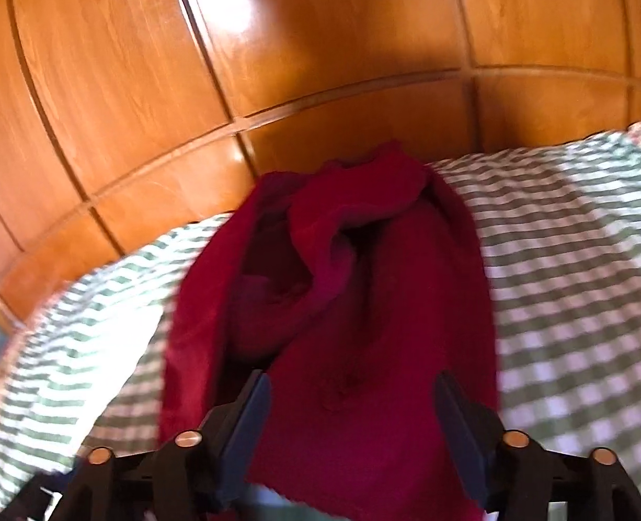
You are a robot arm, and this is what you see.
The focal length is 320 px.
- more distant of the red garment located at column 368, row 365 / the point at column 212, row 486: the red garment located at column 368, row 365
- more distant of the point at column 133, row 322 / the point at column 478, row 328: the point at column 133, row 322
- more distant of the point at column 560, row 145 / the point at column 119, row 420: the point at column 560, row 145
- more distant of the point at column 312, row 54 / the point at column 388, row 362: the point at column 312, row 54
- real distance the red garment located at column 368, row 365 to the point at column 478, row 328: 3.6 in
